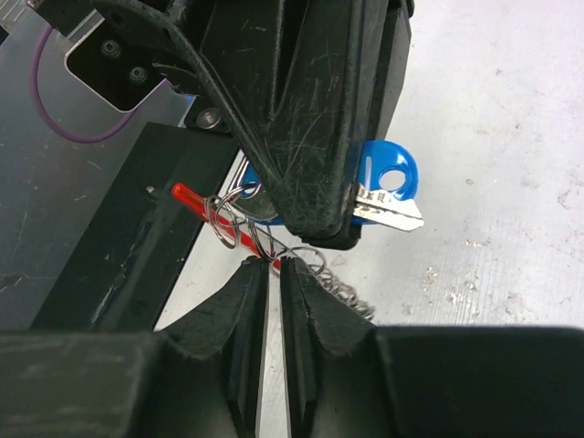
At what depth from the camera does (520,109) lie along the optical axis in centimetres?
39.3

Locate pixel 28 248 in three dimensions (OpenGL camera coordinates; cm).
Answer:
(-30.5, -3.4, -44.6)

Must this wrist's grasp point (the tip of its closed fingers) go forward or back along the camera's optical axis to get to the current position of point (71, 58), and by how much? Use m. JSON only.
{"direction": "forward", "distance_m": 0.023}

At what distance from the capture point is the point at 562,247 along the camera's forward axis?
0.330 meters

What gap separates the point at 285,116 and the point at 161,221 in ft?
1.150

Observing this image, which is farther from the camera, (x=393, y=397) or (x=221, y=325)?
(x=221, y=325)

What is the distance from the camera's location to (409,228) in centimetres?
8.9

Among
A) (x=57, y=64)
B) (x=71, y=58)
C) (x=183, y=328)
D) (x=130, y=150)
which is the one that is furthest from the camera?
(x=57, y=64)

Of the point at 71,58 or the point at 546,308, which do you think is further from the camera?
the point at 546,308

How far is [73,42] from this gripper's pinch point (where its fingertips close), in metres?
0.133

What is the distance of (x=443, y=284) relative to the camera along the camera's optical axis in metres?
0.338

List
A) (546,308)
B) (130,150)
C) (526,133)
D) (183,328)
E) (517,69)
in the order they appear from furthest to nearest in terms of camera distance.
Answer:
(130,150)
(517,69)
(526,133)
(546,308)
(183,328)

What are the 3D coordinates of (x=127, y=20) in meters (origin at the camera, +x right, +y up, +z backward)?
(-0.058, 0.070, -0.136)

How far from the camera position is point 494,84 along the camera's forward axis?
41.2 centimetres

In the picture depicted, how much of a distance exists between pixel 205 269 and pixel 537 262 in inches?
11.58

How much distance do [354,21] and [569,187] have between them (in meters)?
0.345

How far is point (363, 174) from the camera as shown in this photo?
9.8 centimetres

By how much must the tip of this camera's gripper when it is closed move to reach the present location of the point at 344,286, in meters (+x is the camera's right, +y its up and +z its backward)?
(0.054, -0.042, -0.205)

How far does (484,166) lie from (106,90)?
0.330m

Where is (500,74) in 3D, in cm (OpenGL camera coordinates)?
(21.7, 15.1, -41.6)

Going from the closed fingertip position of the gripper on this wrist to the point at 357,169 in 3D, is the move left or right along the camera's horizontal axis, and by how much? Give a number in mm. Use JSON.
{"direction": "right", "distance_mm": 23}

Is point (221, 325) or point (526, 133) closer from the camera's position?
point (221, 325)

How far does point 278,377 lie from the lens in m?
0.332

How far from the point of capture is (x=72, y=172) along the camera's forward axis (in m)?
0.482

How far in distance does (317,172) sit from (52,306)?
0.417m

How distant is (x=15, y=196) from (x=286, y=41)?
51.5 cm

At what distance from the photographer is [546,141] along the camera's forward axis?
1.223 feet
